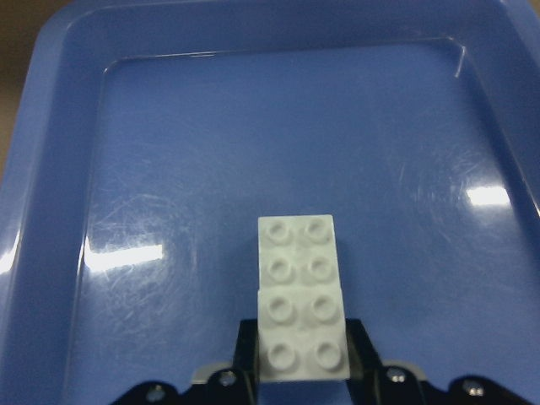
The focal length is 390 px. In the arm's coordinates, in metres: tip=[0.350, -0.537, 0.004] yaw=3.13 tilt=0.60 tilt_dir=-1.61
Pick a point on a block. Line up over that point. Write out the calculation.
Block: at (302, 342)
Going straight down, the gripper lands at: (301, 346)
Offset right in the image ≈ -0.001 m
Offset up in the image ≈ -0.002 m
Image right, in the arm's axes = (cos(yaw), sin(yaw)) = (cos(3.13), sin(3.13)) = (-1.000, 0.012)
Image up, in the arm's axes = (-sin(yaw), cos(yaw)) = (-0.012, -1.000)
Move = offset right · image right + offset up · image up = -0.001 · (-1.000, 0.012) + (-0.002) · (-0.012, -1.000) = (0.001, 0.002) m
New position = tip + move = (0.350, -0.537) + (0.001, 0.002) = (0.351, -0.535) m
Distance to move = √(0.001² + 0.002²) = 0.002 m
Lined up before moving (within 0.02 m)? 0.002 < 0.02, so yes
